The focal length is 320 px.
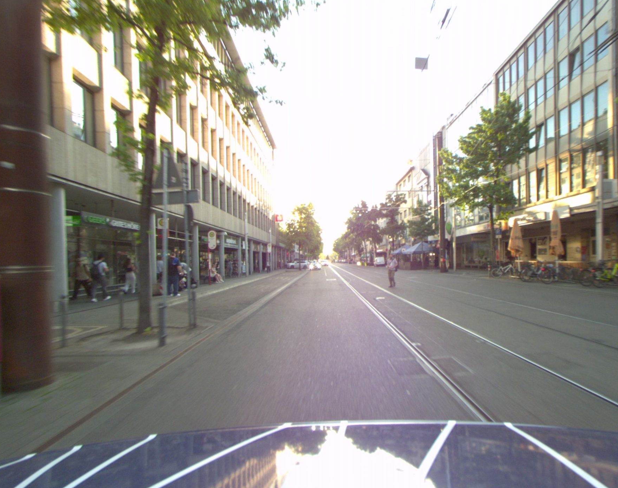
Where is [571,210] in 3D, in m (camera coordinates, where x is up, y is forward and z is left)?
(1.70, 14.89, -13.33)

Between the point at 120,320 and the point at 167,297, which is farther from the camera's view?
the point at 167,297

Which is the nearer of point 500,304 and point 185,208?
point 185,208

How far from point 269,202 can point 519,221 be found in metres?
33.3

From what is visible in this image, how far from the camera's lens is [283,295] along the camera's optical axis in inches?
609

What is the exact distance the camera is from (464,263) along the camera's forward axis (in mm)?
33706

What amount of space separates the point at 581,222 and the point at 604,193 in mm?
3593

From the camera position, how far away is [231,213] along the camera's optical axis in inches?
1073

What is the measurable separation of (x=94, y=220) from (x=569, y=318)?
49.2 ft

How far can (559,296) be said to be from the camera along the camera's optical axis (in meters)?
10.7

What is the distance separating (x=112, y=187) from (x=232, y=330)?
7778 millimetres

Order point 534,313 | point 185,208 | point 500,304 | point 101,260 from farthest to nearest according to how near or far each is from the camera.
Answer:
point 101,260 > point 500,304 > point 534,313 > point 185,208

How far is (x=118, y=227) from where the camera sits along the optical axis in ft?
42.6

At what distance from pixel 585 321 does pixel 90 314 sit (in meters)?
13.7

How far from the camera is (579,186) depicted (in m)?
19.1

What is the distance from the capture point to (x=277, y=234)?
51.3 metres

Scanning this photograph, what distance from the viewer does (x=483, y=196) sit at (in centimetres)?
1871

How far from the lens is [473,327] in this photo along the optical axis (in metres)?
6.73

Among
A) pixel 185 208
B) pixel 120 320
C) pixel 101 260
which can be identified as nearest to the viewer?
pixel 185 208

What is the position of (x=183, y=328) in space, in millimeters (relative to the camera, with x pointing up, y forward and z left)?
(-2102, 8158, 3032)

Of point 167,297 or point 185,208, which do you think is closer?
point 185,208

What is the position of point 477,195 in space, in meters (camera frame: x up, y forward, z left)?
(3.05, 19.13, -10.57)

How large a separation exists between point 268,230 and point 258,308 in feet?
108
